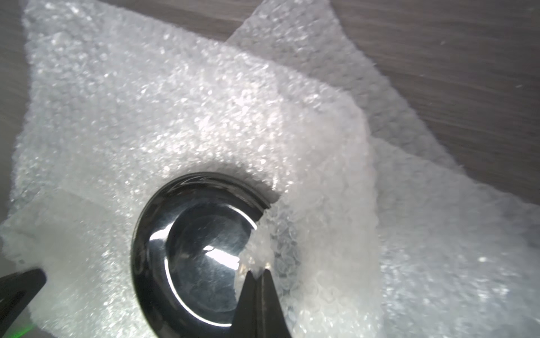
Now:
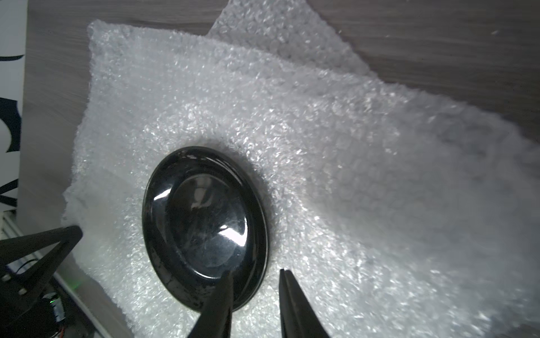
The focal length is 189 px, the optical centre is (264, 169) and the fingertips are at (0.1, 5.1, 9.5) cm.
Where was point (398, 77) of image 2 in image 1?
[433, 116]
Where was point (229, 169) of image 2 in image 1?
[252, 200]
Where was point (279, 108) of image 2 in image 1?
[317, 137]
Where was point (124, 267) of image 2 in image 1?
[98, 319]
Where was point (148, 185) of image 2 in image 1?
[141, 214]
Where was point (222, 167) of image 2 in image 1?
[242, 198]
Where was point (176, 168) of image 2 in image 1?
[182, 196]
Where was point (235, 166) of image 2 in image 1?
[259, 197]
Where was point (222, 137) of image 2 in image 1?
[243, 162]
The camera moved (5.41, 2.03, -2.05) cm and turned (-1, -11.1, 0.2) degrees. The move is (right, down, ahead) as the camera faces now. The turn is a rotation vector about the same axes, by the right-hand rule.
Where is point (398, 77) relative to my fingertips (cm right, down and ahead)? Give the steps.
In image 1: (433, 116)
Lens distortion: small
Corrected for the turn = (433, 116) rotated by (1, 11.1, -0.2) degrees = (515, 99)
Disparity in x = 515 - 398 = 117 px
Pixels from centre = 515 - 264 = 251 px
Depth = (focal length * move right - pixels from centre * move ahead) / disparity = (189 * 5.41 - 251 * (-2.05)) / 117 = (1022.49 - (-514.55)) / 117 = 1537.04 / 117 = 13.1 cm
Right of the camera ≈ 9.3 cm
Down from the camera ≈ -6.0 cm
From the fingertips = (right, down, depth) - fingertips = (9.3, -6.0, 13.1) - (0.1, 5.1, 9.5) = (9.2, -11.1, 3.6) cm
Is that point where the fingertips would close? no
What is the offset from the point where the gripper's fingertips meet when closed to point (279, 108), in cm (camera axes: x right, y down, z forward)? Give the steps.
In image 1: (317, 137)
Lens distortion: small
Corrected for the turn = (317, 137) rotated by (1, 11.1, -0.2) degrees = (359, 131)
Disparity in x = 359 - 279 = 80 px
Pixels from centre = 359 - 264 = 95 px
Depth = (focal length * move right - pixels from centre * move ahead) / disparity = (189 * 5.41 - 95 * (-2.05)) / 80 = (1022.49 - (-194.75)) / 80 = 1217.24 / 80 = 15.2 cm
Right of the camera ≈ 1.3 cm
Down from the camera ≈ -4.5 cm
From the fingertips = (right, down, depth) - fingertips = (1.3, -4.5, 15.2) - (0.1, 5.1, 9.5) = (1.2, -9.6, 5.7) cm
Is that point where the fingertips would close? no
